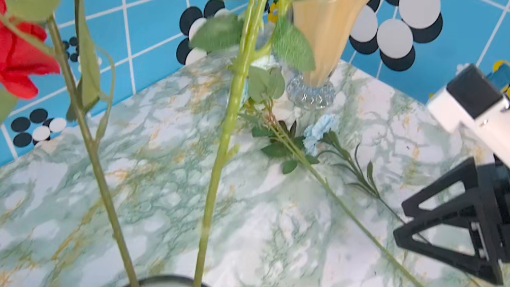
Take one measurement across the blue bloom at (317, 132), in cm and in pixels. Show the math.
True size: about 6.8 cm
Edges: (304, 148), (334, 114)
Size in the image = sqrt((334 - 304)^2 + (148 - 114)^2) = 45 px
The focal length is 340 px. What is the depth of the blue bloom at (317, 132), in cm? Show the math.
Depth = focal length * true size / size in the image = 340 * 6.8 / 45 = 51.4 cm
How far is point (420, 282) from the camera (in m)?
0.43
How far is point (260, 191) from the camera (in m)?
0.51
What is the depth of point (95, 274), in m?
0.42
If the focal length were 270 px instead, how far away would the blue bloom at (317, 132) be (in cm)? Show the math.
Depth = focal length * true size / size in the image = 270 * 6.8 / 45 = 40.8 cm
